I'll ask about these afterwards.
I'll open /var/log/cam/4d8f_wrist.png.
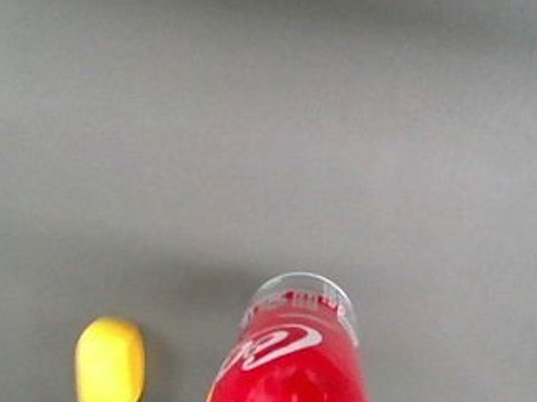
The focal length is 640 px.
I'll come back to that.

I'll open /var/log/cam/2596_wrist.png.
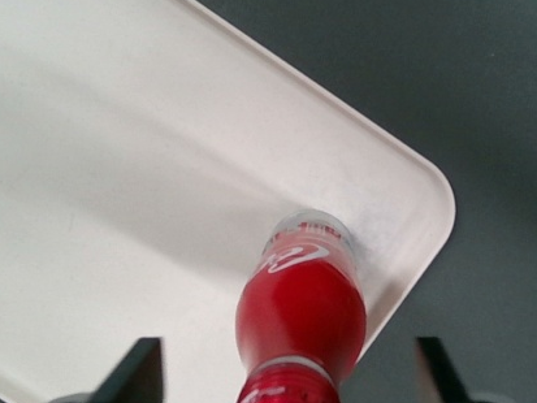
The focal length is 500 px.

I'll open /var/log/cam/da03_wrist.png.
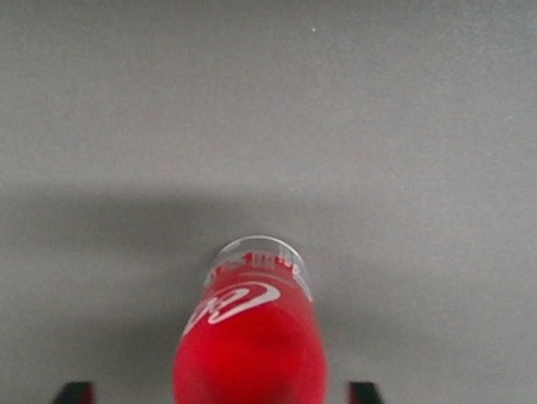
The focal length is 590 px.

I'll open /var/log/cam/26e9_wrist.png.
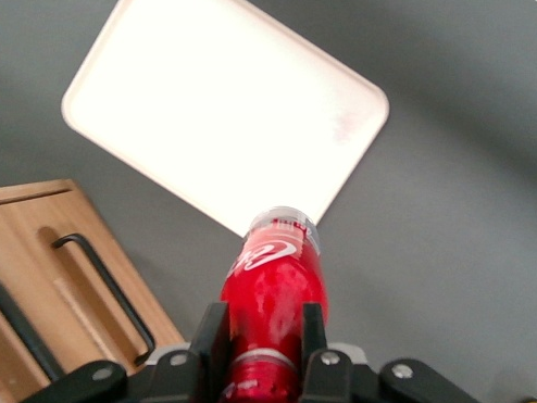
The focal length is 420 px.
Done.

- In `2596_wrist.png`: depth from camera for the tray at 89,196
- approx. 311 mm
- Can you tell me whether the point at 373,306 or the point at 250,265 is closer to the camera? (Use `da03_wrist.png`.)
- the point at 250,265
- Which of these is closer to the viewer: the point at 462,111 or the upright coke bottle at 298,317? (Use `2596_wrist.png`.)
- the upright coke bottle at 298,317
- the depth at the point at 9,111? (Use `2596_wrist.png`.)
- approx. 306 mm
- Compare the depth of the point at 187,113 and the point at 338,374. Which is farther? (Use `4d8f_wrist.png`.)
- the point at 187,113
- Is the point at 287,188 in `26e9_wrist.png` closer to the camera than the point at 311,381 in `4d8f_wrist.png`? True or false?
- false
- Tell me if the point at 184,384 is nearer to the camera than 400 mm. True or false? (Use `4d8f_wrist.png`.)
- false
